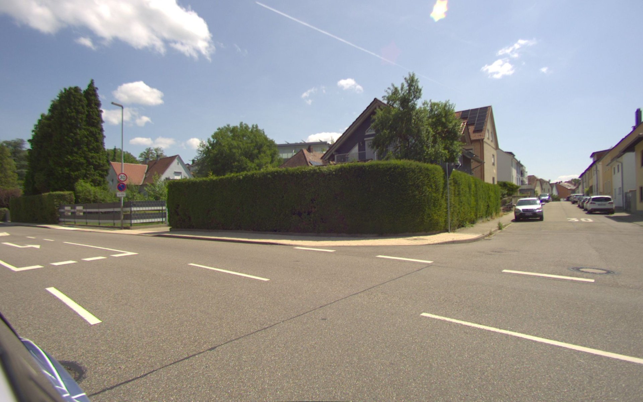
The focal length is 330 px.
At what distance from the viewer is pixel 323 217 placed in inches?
518

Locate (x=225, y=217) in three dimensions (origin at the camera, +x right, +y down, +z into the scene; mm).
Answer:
(-4290, 795, 15723)

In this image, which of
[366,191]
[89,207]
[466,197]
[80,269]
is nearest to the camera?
[80,269]

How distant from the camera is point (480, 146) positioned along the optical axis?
4272cm

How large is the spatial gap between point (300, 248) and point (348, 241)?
2284 millimetres

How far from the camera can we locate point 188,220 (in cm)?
1766

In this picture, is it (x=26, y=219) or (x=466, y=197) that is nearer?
(x=466, y=197)

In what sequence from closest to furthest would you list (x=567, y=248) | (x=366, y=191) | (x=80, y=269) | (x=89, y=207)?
(x=80, y=269)
(x=567, y=248)
(x=366, y=191)
(x=89, y=207)

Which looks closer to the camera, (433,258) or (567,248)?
(433,258)

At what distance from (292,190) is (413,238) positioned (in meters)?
5.15

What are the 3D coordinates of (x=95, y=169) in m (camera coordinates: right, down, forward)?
(-23.32, -3.10, 35.19)

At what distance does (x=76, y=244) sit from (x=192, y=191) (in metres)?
5.42

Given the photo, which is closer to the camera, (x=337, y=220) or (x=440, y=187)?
(x=337, y=220)

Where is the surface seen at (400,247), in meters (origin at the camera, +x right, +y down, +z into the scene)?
(2.76, 1.50, 10.92)

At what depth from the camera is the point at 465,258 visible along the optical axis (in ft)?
28.1

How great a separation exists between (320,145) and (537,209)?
52668mm

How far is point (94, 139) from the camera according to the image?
3519 centimetres

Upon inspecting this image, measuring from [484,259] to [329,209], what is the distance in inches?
245

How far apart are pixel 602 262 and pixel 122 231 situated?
2315 cm

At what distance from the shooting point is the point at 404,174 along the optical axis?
13.4 m

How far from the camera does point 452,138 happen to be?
19377mm

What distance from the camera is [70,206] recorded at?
28.6 m

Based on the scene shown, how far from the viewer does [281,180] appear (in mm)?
13781
